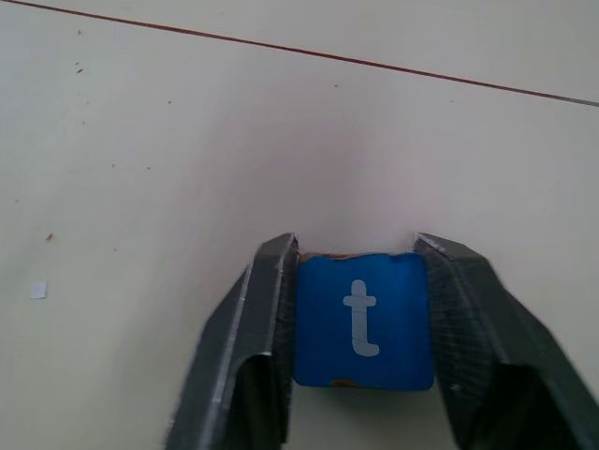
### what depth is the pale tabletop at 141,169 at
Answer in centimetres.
12.1 centimetres.

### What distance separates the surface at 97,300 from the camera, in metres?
0.102 metres.

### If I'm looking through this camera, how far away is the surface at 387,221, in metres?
0.112 metres.

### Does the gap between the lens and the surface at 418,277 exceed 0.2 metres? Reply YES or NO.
NO.

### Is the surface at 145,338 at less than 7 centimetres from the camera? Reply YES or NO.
NO.

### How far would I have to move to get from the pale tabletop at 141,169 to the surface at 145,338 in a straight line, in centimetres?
5.5 centimetres.

